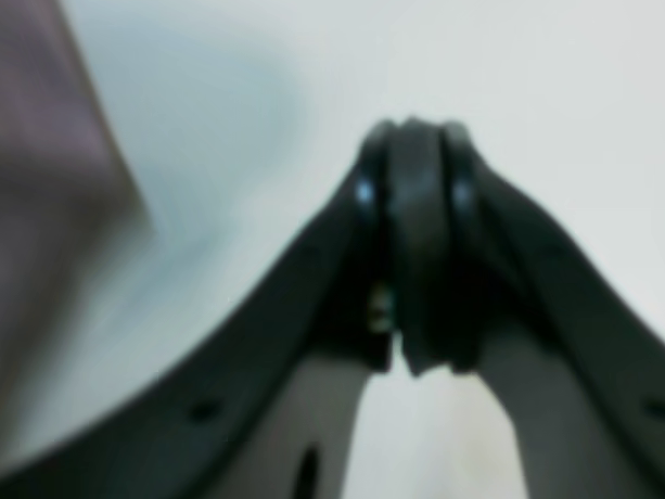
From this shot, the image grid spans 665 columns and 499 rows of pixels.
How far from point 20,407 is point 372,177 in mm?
119

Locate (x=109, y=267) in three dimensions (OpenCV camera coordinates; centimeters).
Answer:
(-5.5, 0.4, 16.4)

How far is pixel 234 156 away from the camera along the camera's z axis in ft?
0.53

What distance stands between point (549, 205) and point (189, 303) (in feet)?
0.34

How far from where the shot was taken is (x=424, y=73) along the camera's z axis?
0.525ft

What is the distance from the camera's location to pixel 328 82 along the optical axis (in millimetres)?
159

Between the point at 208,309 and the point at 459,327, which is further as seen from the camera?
the point at 208,309

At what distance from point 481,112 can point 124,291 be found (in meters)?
0.11

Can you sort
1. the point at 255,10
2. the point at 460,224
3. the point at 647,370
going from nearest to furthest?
the point at 647,370 < the point at 460,224 < the point at 255,10

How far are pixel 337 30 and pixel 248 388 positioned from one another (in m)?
0.12

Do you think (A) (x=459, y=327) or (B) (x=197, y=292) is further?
(B) (x=197, y=292)

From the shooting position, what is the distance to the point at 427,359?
99 millimetres

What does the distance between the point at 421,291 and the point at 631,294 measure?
114 mm

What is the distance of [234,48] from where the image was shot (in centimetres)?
15.7

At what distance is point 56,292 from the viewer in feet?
0.54

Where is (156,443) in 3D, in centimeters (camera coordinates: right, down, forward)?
(-1.5, 1.7, 5.9)

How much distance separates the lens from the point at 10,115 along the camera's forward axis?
0.16m

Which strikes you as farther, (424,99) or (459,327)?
(424,99)

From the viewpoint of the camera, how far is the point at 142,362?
16.8cm

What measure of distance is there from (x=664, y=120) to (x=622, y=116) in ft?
0.05

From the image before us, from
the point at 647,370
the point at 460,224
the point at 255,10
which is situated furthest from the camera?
the point at 255,10

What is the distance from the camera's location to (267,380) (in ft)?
0.21

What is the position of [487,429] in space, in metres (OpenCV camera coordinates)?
(0.047, 0.054, 0.177)
